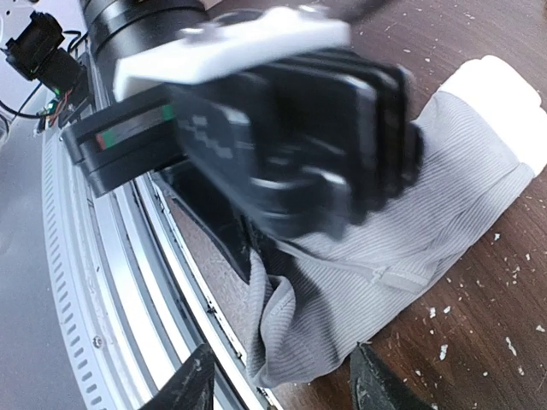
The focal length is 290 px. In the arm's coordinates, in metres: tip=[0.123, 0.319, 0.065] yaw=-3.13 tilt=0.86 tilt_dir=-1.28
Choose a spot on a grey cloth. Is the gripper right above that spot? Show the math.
Grey cloth: at (327, 294)
Going straight down, the gripper lands at: (306, 348)
Error right in the picture: about 0.010 m
Error up in the picture: about 0.027 m
Picture right, in the arm's axes = (cos(yaw), sin(yaw)) = (cos(-3.13), sin(-3.13)) = (-1.000, -0.012)
Picture up, in the arm's axes = (-sin(yaw), cos(yaw)) = (0.012, -1.000)
Move = error right * picture right + error up * picture up = 0.010 * (-1.000, -0.012) + 0.027 * (0.012, -1.000) = (-0.010, -0.027) m
Goal = tip + move = (0.123, 0.319) + (-0.010, -0.027) = (0.113, 0.292) m
Distance to move = sqrt((-0.010)^2 + (-0.027)^2) = 0.029 m
Lined up (within 0.02 m)? 0.029 >= 0.02, so no
